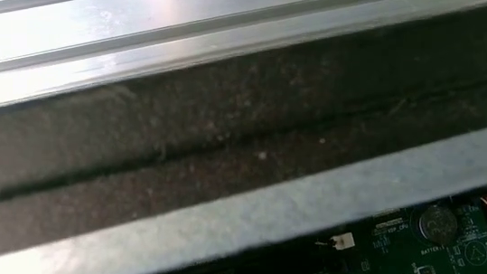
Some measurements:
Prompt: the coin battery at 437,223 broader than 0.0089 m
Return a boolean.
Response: true

